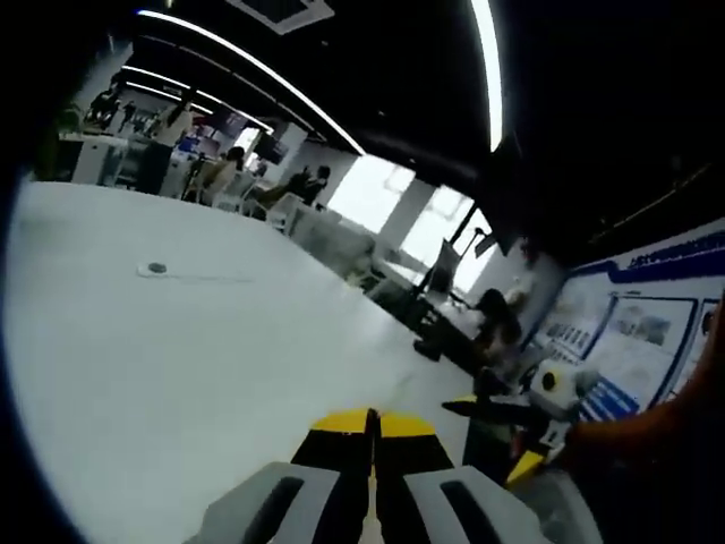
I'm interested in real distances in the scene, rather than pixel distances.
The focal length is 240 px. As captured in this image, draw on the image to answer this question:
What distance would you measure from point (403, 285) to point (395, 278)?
103mm

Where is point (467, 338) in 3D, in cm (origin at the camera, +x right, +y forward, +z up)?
(32.3, 78.6, -15.9)

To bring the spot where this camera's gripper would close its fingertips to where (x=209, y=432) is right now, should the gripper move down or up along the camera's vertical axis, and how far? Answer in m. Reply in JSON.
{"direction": "down", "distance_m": 0.088}

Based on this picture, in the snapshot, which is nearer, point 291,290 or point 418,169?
point 291,290

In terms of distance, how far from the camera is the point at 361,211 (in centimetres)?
474.7

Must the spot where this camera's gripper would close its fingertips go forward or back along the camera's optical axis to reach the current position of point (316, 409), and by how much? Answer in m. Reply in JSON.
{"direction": "forward", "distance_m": 0.165}

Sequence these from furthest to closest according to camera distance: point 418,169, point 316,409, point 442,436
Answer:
point 418,169 → point 442,436 → point 316,409

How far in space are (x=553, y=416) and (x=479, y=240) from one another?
170.5cm

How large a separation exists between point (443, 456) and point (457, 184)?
4.66 metres

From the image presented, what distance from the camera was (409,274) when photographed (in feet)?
7.92

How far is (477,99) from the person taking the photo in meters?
1.82

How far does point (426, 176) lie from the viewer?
4.33m

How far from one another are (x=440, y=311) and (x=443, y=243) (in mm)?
256

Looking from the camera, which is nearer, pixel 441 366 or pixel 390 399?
pixel 390 399

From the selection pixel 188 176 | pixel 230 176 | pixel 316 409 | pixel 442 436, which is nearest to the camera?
pixel 316 409

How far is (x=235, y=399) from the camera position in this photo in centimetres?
22.4

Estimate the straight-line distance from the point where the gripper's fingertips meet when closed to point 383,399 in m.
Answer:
0.30

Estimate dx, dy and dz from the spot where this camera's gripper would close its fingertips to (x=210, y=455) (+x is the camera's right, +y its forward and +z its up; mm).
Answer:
(-151, 20, -100)

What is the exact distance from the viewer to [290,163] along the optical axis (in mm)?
5285

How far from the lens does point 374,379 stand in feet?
1.43

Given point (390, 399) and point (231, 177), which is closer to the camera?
point (390, 399)

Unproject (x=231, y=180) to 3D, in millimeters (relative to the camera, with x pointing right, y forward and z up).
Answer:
(-1515, 2010, 1187)

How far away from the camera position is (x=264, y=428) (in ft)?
0.70

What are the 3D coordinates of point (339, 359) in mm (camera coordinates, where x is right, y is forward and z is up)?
(-66, 433, -125)

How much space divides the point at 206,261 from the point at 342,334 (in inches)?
13.98

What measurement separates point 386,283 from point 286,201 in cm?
160.2

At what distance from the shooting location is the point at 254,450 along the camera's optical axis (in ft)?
0.60
